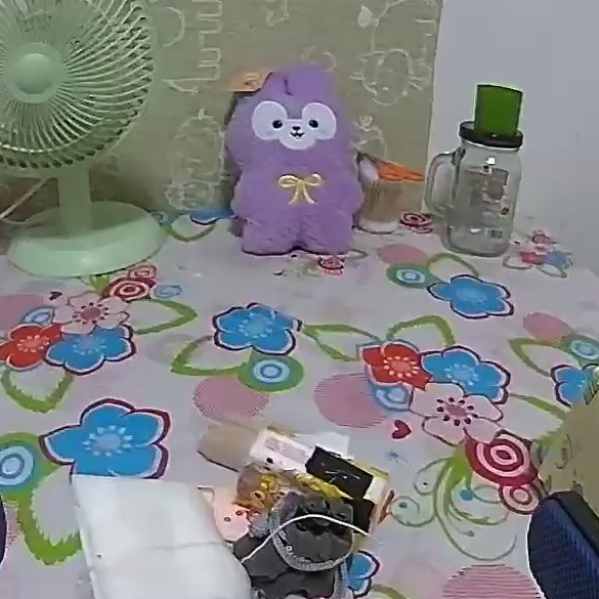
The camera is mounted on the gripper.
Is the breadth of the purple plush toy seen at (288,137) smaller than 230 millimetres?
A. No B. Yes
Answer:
B. Yes
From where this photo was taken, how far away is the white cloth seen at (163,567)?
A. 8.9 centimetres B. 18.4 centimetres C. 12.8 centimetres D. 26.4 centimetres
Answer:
D. 26.4 centimetres
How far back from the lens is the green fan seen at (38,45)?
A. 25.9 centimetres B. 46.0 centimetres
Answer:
B. 46.0 centimetres
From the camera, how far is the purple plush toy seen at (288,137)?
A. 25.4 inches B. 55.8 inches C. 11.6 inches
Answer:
A. 25.4 inches
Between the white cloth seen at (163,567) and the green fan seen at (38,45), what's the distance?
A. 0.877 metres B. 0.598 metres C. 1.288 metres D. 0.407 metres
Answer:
D. 0.407 metres
